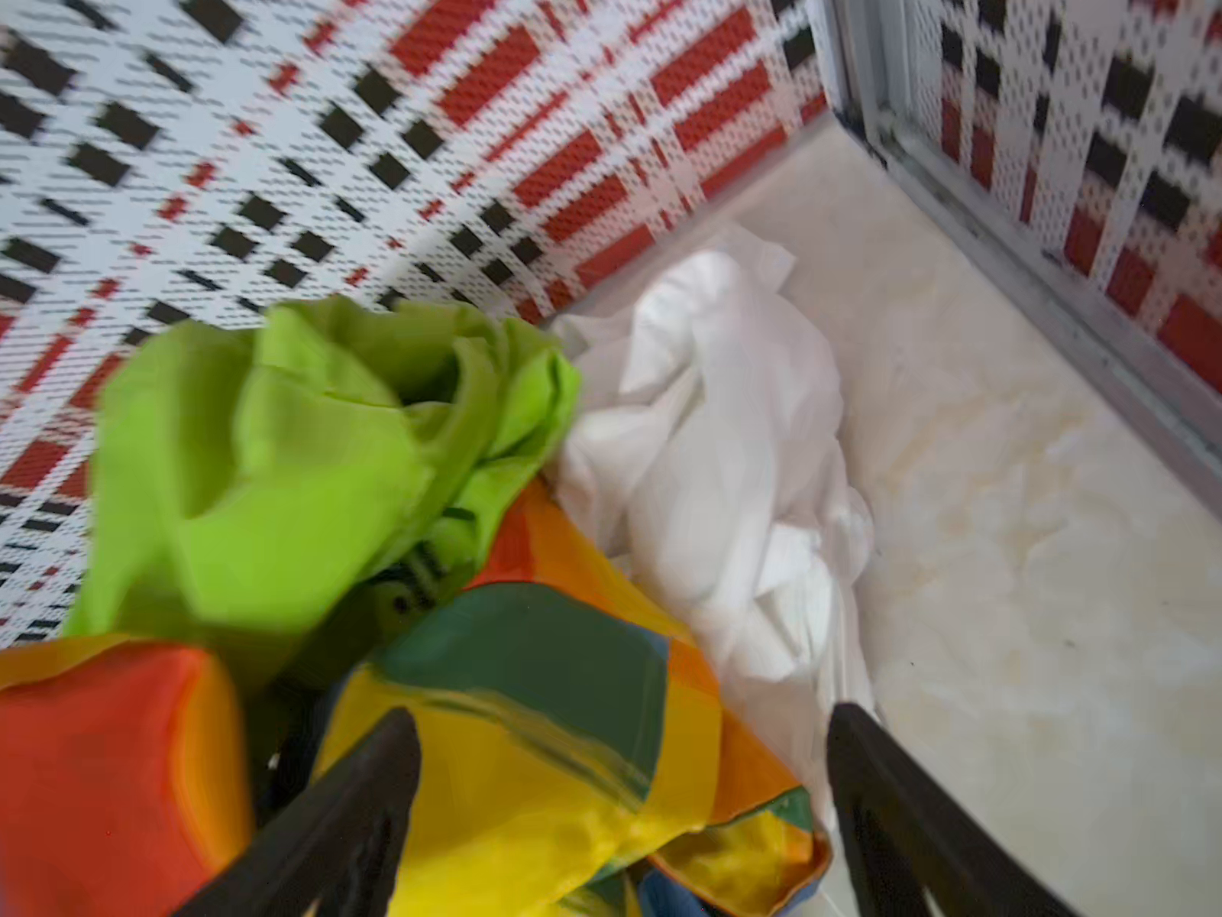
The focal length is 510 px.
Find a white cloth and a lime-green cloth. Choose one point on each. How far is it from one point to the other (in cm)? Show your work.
White cloth: at (703, 479), depth ≈ 20.6 cm
Lime-green cloth: at (321, 453), depth ≈ 16.1 cm
Gap across the image ≈ 12.7 cm
Depth gap = 20.6 − 16.1 = 4.5 cm
Distance = √(gap across the image² + depth gap²) = √(12.7² + 4.5²) = 13.5 cm
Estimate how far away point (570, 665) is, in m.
0.163
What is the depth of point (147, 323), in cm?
36.0
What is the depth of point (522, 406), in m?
0.204
